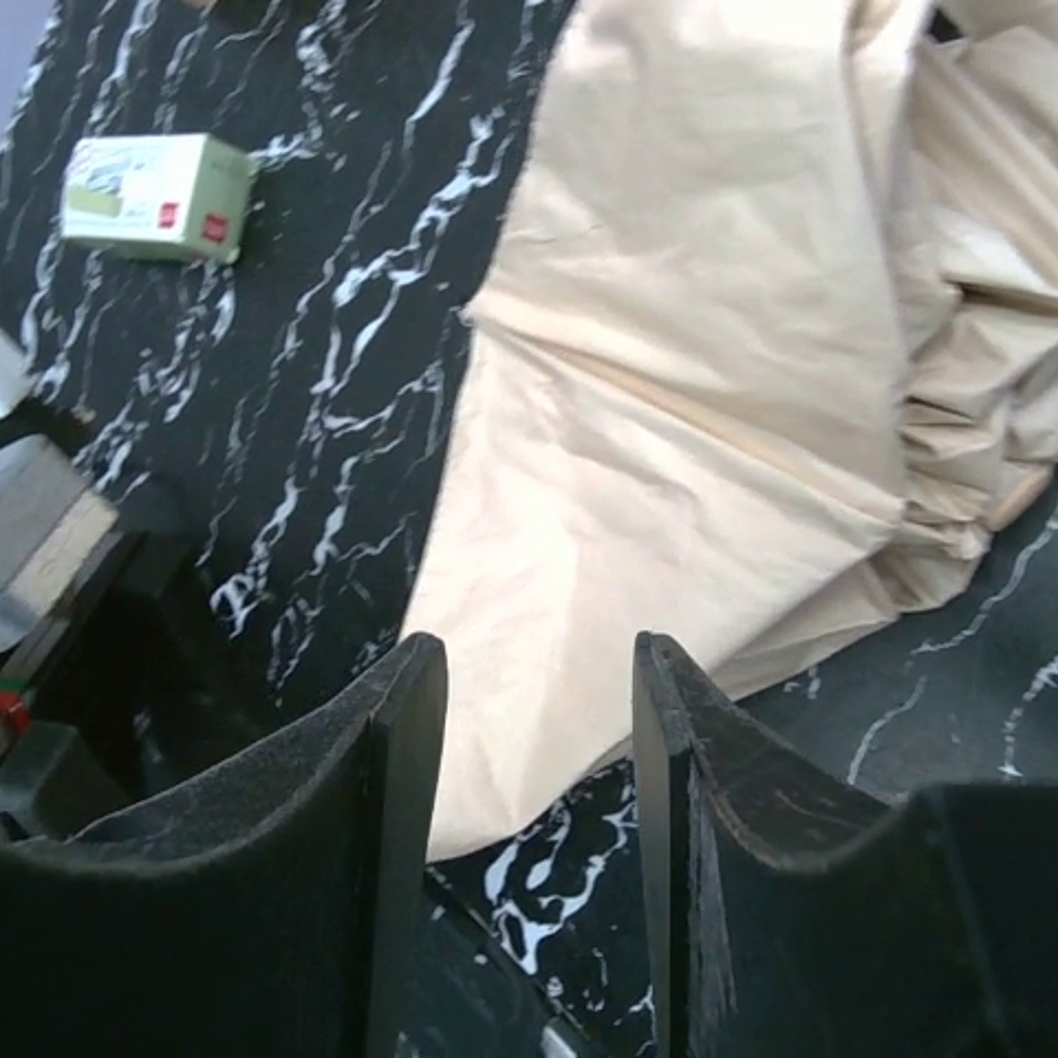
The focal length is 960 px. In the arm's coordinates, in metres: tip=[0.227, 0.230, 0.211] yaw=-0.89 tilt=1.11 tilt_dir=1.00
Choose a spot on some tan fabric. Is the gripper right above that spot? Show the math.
Tan fabric: at (889, 318)
Spot straight below the gripper: (866, 661)
Offset right in the image: about 0.040 m
Offset up in the image: about 0.073 m
Image right, in the arm's axes = (cos(yaw), sin(yaw)) = (cos(-0.89), sin(-0.89)) = (0.629, -0.777)
Image up, in the arm's axes = (-sin(yaw), cos(yaw)) = (0.777, 0.629)
Move = offset right * image right + offset up * image up = 0.040 * (0.629, -0.777) + 0.073 * (0.777, 0.629) = (0.082, 0.015) m
Goal = tip + move = (0.227, 0.230) + (0.082, 0.015) = (0.309, 0.245) m
Distance to move = sqrt(0.082^2 + 0.015^2) = 0.083 m
Lined up (within 0.02 m)? 0.083 >= 0.02, so no
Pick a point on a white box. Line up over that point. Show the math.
White box: at (157, 188)
Spot straight below the gripper: (866, 661)
Offset right in the image: about -0.328 m
Offset up in the image: about 0.241 m
Image right, in the arm's axes = (cos(yaw), sin(yaw)) = (cos(-0.89), sin(-0.89)) = (0.629, -0.777)
Image up, in the arm's axes = (-sin(yaw), cos(yaw)) = (0.777, 0.629)
Move = offset right * image right + offset up * image up = -0.328 * (0.629, -0.777) + 0.241 * (0.777, 0.629) = (-0.019, 0.406) m
Goal = tip + move = (0.227, 0.230) + (-0.019, 0.406) = (0.208, 0.636) m
Distance to move = sqrt((-0.019)^2 + 0.406^2) = 0.406 m
Already lined up (within 0.02 m)? 0.406 >= 0.02, so no
